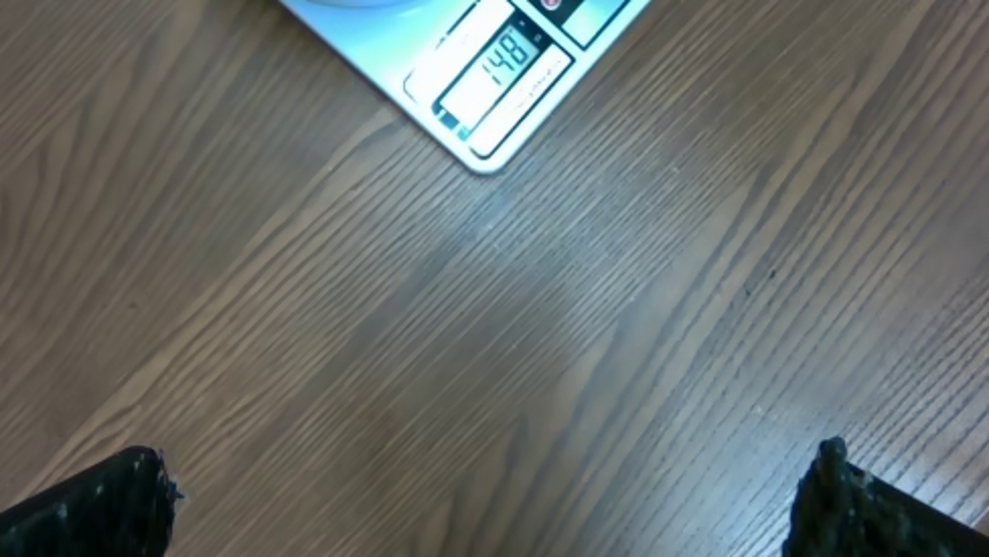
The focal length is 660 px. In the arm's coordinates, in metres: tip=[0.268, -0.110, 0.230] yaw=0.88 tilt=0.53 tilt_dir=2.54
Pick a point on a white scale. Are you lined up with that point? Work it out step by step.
White scale: at (477, 27)
Spot straight below the gripper: (511, 352)
Offset right in the image: about -0.018 m
Offset up in the image: about 0.158 m
Image right, in the arm's axes = (cos(yaw), sin(yaw)) = (cos(0.88), sin(0.88)) = (0.637, 0.771)
Image up, in the arm's axes = (-sin(yaw), cos(yaw)) = (-0.771, 0.637)
Move = offset right * image right + offset up * image up = -0.018 * (0.637, 0.771) + 0.158 * (-0.771, 0.637) = (-0.133, 0.087) m
Goal = tip + move = (0.268, -0.110) + (-0.133, 0.087) = (0.135, -0.023) m
Distance to move = sqrt((-0.133)^2 + 0.087^2) = 0.159 m
Lined up (within 0.02 m)? 0.159 >= 0.02, so no
